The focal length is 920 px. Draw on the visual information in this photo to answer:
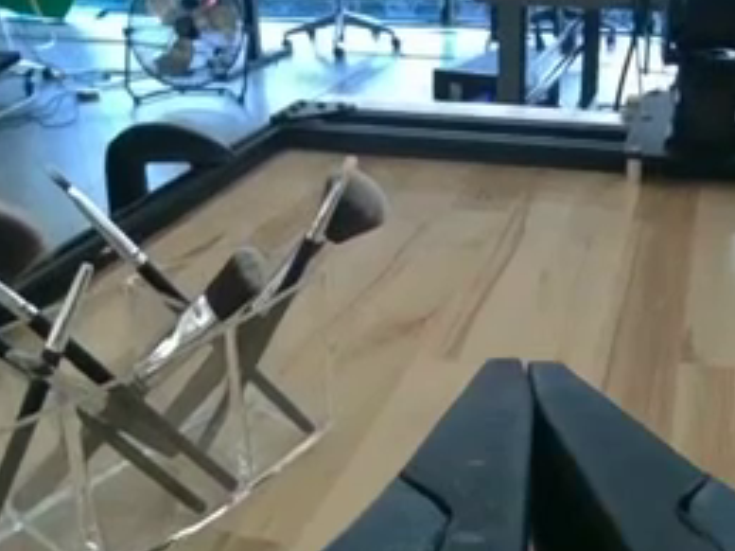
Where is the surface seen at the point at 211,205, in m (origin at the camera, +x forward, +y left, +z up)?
(0.699, 0.115, 0.052)

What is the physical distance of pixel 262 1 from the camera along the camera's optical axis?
4.32m

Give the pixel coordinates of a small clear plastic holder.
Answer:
(103, 472)

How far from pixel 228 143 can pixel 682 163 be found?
14.44 inches

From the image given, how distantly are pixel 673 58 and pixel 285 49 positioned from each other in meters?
3.74

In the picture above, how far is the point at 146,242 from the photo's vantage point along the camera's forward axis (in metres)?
0.64

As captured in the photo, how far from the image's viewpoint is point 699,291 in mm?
526

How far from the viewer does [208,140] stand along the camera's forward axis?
731 millimetres

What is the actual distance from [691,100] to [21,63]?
162.11 inches

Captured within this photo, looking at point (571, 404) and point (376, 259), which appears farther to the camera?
point (376, 259)

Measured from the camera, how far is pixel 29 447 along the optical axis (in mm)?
323

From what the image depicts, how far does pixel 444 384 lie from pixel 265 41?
4119mm

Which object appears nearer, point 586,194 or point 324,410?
point 324,410

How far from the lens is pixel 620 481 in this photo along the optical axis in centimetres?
7.4

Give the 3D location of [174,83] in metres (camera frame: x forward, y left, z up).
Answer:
(4.207, 0.859, 0.865)

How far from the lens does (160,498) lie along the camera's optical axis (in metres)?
0.38

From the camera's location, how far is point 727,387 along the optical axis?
1.417 feet

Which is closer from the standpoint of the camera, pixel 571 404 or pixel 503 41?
pixel 571 404
